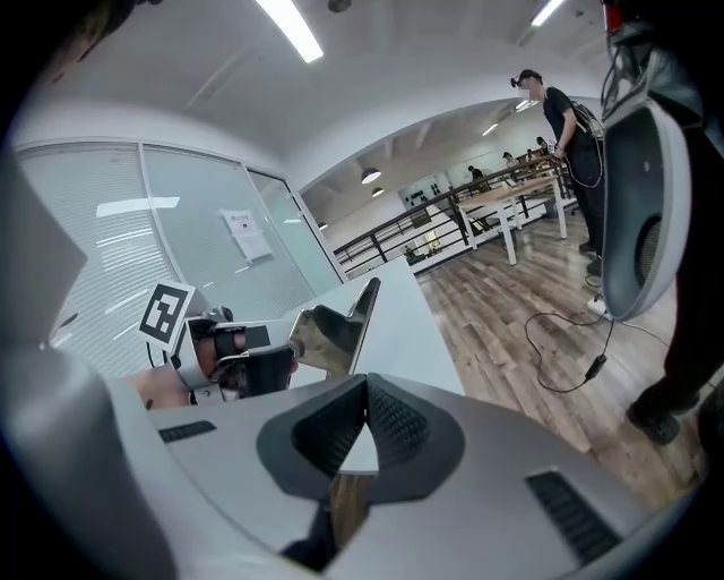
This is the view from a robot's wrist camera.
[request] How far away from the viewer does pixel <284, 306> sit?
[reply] 51 inches
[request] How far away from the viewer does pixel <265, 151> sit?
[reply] 73 inches
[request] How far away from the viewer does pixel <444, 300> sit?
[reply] 65 inches
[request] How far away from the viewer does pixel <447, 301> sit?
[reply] 64 inches
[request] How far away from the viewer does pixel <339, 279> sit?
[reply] 103 inches
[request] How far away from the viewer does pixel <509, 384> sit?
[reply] 26 inches
